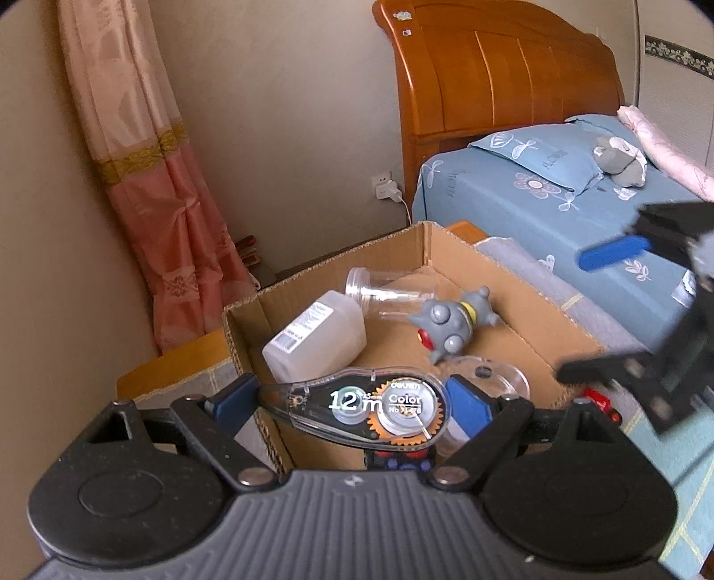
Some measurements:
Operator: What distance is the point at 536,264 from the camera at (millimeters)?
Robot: around 407 millimeters
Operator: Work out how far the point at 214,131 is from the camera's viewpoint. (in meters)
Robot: around 0.87 meters
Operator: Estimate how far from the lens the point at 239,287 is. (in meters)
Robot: around 0.88 meters
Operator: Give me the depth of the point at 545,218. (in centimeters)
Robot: around 69 centimeters
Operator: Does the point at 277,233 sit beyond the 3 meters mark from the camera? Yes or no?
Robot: no
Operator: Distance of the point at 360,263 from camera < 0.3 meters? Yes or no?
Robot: no
